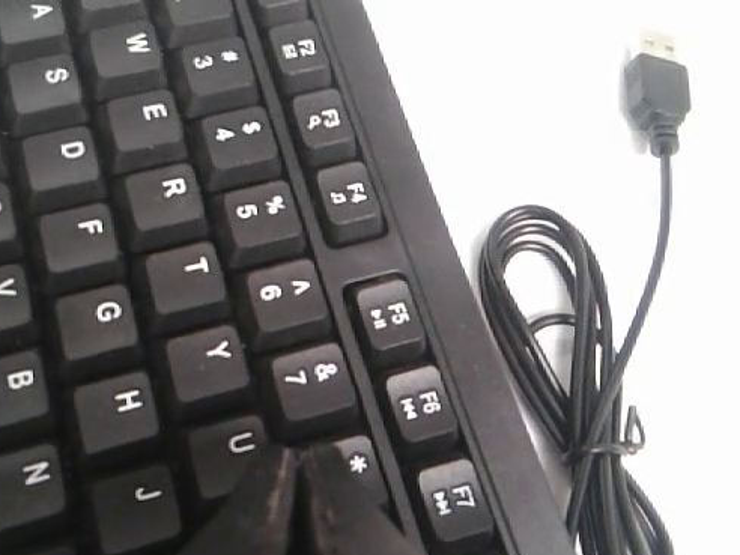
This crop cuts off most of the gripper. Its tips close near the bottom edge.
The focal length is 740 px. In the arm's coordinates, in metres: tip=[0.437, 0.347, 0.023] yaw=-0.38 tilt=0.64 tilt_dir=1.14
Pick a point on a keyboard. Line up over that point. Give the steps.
Keyboard: pixel (78, 269)
Where the gripper would land: (291, 540)
Gap right in the image ≈ -0.045 m
Gap up in the image ≈ 0.052 m
Image right, in the arm's axes = (cos(yaw), sin(yaw)) = (cos(-0.38), sin(-0.38)) = (0.929, -0.371)
Image up, in the arm's axes = (-sin(yaw), cos(yaw)) = (0.371, 0.929)
Move = gap right × image right + gap up × image up = -0.045 × (0.929, -0.371) + 0.052 × (0.371, 0.929) = (-0.023, 0.065) m
Goal = tip + move = (0.437, 0.347) + (-0.023, 0.065) = (0.414, 0.412) m
Length of the move = √((-0.023)² + 0.065²) = 0.069 m
Lined up before moving (within 0.02 m)? 0.069 ≥ 0.02, so no
